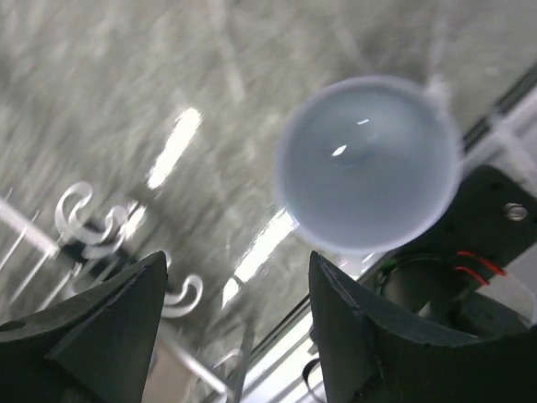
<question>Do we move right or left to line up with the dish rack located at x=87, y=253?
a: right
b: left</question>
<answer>b</answer>
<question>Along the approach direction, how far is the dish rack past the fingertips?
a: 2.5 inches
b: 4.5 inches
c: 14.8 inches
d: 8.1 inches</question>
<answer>a</answer>
